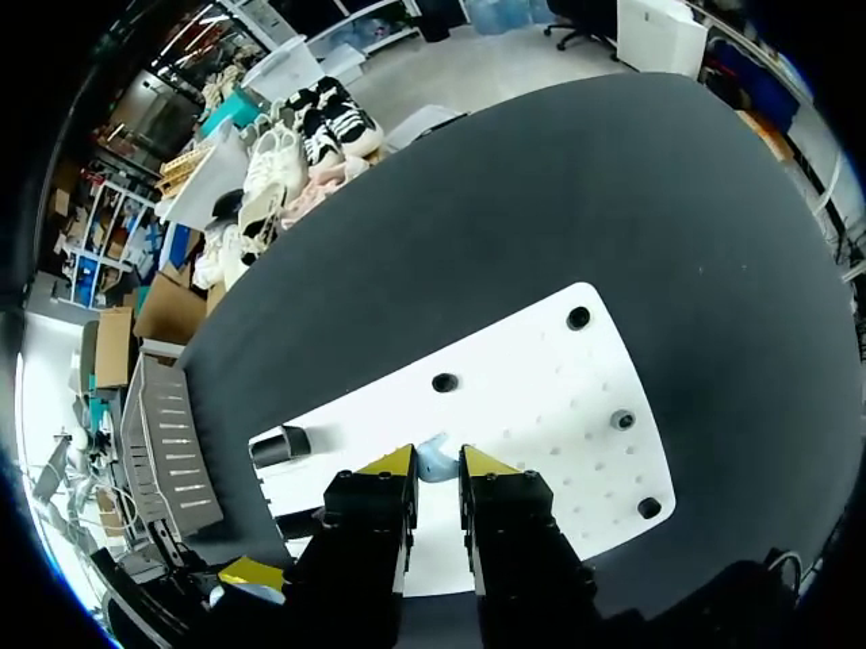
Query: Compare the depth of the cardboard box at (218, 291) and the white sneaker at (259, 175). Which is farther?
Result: Of the two, the cardboard box at (218, 291) and the white sneaker at (259, 175), the farther is the cardboard box.
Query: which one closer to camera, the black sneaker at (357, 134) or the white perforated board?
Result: Between the black sneaker at (357, 134) and the white perforated board, the one more in the foreground is the white perforated board.
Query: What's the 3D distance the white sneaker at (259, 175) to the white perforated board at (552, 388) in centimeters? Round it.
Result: The actual distance between the white sneaker at (259, 175) and the white perforated board at (552, 388) is close to 83 centimetres.
